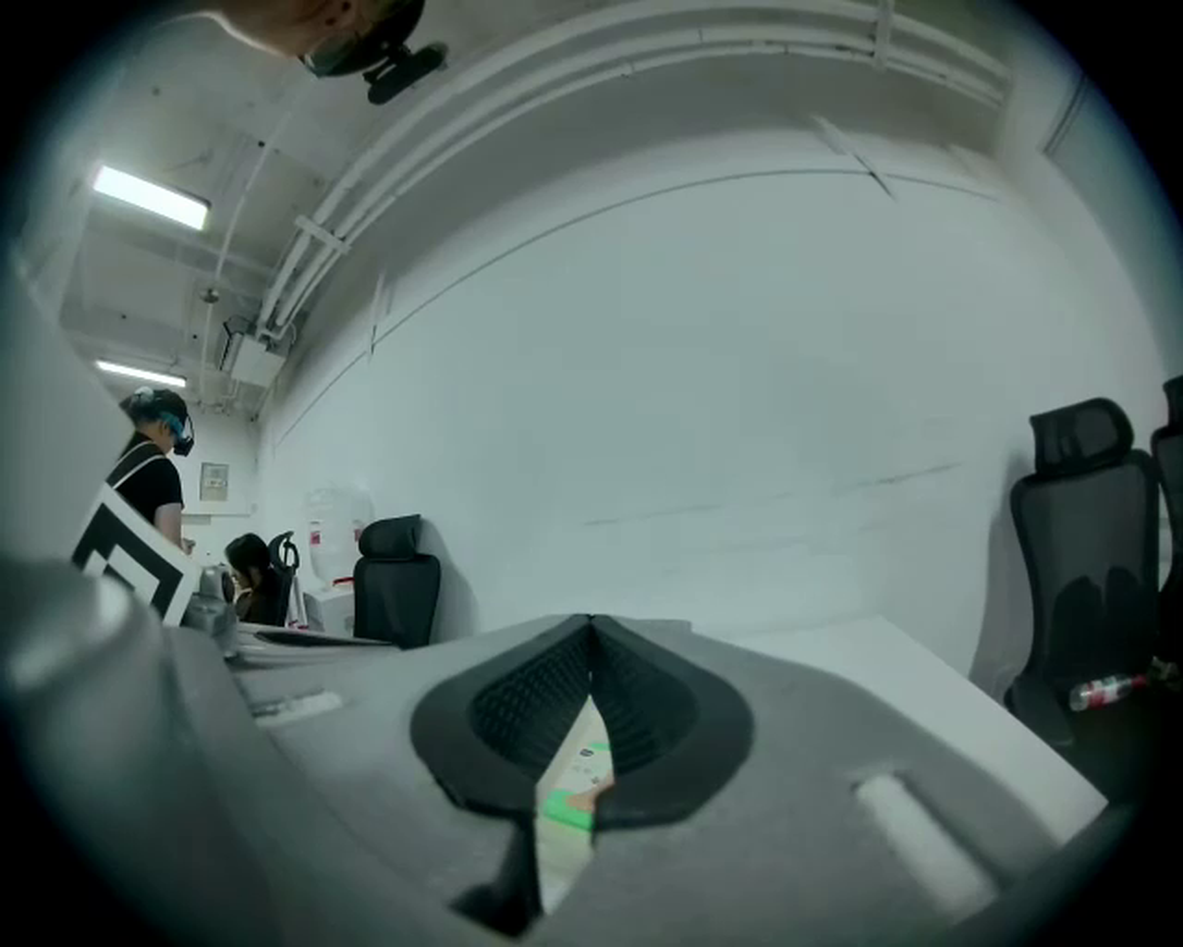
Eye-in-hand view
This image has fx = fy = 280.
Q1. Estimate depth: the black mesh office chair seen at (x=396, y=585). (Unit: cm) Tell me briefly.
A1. Maybe 82.9 cm.

